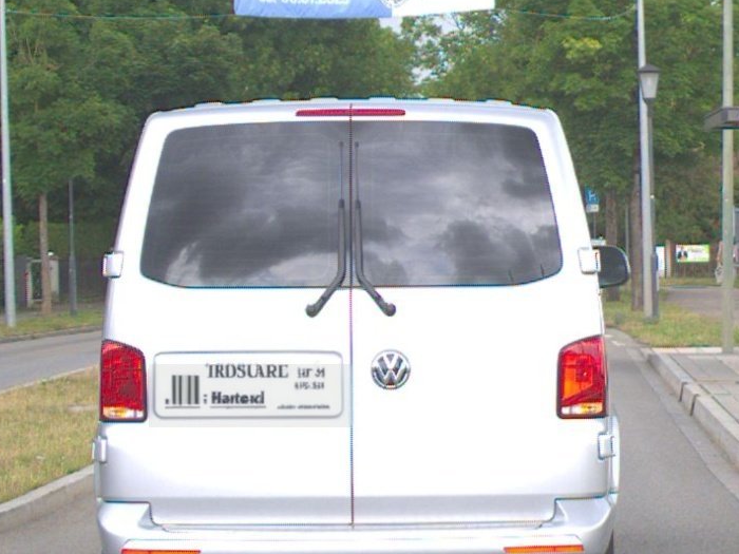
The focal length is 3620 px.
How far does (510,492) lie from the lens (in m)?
12.1

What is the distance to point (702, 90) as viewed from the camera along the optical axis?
65143 mm

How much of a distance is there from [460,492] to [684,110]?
53191 mm

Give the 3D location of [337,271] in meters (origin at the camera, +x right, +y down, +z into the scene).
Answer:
(-0.11, -0.02, 12.11)

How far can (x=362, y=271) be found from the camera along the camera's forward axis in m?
12.1

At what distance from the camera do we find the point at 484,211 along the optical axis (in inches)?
481

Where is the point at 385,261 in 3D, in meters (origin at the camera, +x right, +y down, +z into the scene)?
(0.06, -0.05, 12.19)

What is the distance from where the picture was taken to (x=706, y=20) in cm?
6590

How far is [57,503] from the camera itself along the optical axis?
1856cm

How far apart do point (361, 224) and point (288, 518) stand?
39.9 inches

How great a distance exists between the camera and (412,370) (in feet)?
39.6

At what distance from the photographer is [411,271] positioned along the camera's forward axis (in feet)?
40.0

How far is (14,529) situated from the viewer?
691 inches

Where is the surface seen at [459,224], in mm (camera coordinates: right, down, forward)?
(305, -177, 12219)
